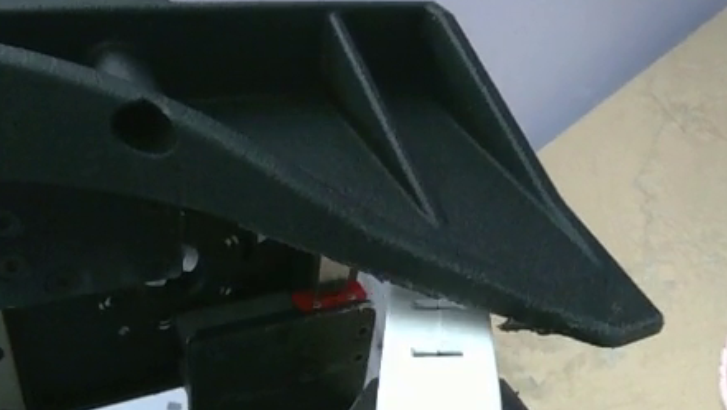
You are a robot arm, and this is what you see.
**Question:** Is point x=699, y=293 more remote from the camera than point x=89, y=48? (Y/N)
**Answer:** Y

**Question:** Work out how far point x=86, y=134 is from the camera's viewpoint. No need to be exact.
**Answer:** 11 centimeters

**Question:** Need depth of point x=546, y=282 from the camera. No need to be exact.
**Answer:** 11 centimeters

